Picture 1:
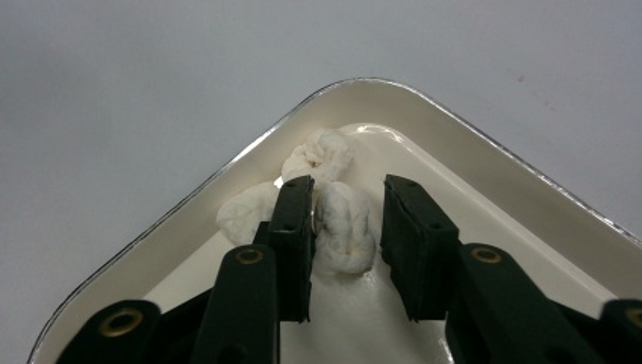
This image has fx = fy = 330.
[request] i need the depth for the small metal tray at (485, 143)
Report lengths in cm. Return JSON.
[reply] {"result_cm": 10.6}
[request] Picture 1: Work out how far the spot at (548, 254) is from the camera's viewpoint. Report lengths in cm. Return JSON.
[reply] {"result_cm": 10.6}
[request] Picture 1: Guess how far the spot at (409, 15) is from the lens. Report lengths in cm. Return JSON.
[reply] {"result_cm": 15.8}
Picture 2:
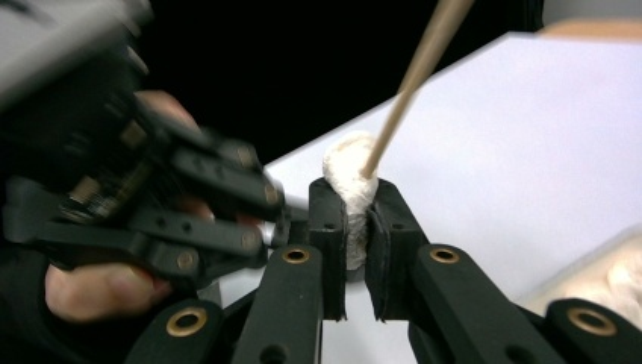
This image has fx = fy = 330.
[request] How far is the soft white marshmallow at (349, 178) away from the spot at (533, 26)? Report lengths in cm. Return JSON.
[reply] {"result_cm": 144.0}
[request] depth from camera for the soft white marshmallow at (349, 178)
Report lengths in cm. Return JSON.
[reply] {"result_cm": 9.5}
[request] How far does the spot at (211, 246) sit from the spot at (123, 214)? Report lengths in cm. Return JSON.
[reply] {"result_cm": 3.4}
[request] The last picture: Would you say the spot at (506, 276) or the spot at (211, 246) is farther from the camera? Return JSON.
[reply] {"result": "spot at (506, 276)"}
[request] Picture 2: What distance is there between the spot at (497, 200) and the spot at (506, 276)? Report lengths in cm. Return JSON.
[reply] {"result_cm": 7.2}
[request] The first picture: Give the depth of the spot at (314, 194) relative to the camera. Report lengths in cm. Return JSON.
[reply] {"result_cm": 10.9}
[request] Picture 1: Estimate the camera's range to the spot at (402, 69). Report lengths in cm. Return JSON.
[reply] {"result_cm": 14.4}
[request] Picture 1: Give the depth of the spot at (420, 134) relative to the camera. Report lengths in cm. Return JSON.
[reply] {"result_cm": 12.2}
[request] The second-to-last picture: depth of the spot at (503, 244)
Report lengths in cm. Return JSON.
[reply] {"result_cm": 10.9}
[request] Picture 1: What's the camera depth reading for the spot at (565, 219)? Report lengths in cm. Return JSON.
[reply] {"result_cm": 10.0}
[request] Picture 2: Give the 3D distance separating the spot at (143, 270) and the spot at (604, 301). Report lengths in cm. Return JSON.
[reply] {"result_cm": 21.5}
